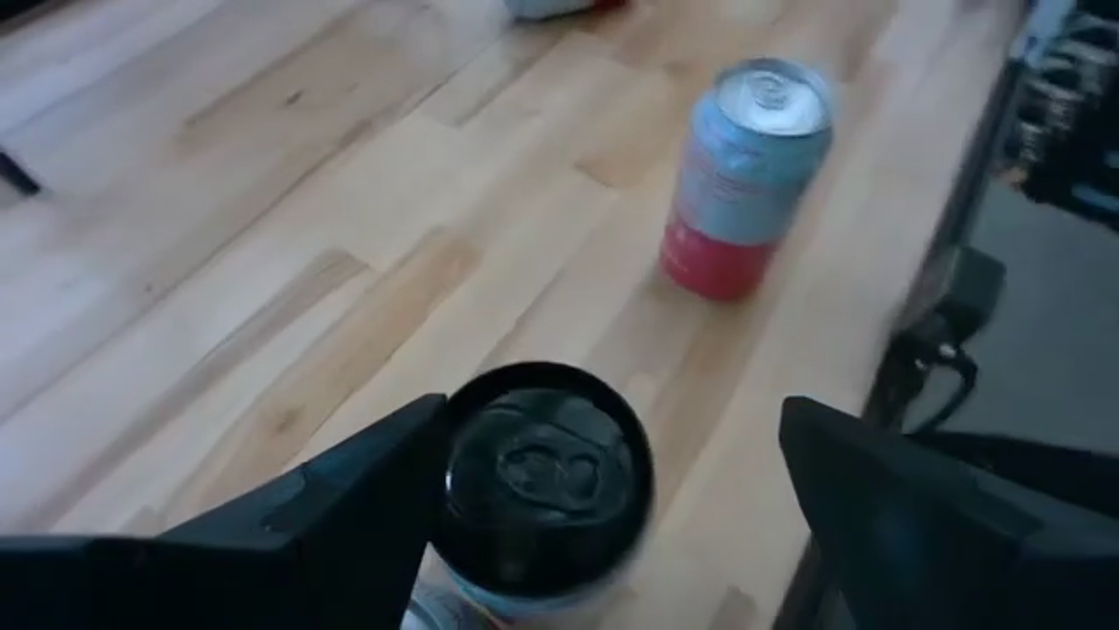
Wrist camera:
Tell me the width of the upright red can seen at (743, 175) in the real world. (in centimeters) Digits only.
5.9
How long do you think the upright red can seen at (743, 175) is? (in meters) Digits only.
0.126
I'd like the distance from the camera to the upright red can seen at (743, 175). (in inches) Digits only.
9.9
